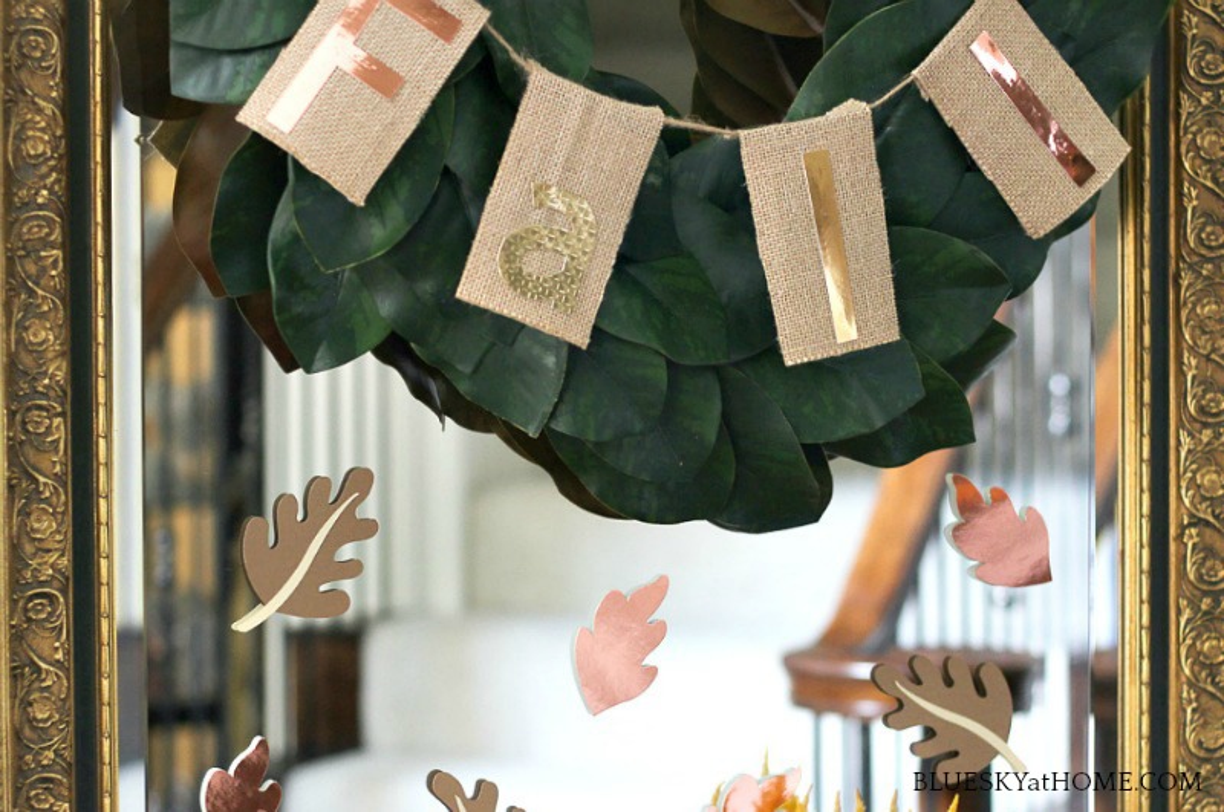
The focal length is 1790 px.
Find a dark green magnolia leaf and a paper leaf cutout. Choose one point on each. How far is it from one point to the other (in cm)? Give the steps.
Dark green magnolia leaf: at (462, 328), depth ≈ 114.2 cm
Paper leaf cutout: at (306, 551), depth ≈ 123.1 cm
Difference in the image plane ≈ 18.9 cm
Depth difference = 123.1 − 114.2 = 8.9 cm
Total distance = √(difference in the image plane² + depth difference²) = √(18.9² + 8.9²) = 20.9 cm
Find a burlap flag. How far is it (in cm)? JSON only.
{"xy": [559, 208], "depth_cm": 113.9}
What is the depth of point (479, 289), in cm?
112.3
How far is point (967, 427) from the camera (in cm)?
126.7
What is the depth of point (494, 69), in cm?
114.8
